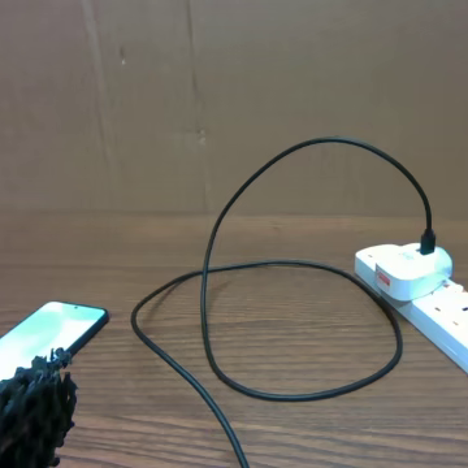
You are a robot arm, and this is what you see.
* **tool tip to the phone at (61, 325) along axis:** 10 inches
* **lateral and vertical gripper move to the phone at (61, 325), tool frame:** 8 inches left; 7 inches down
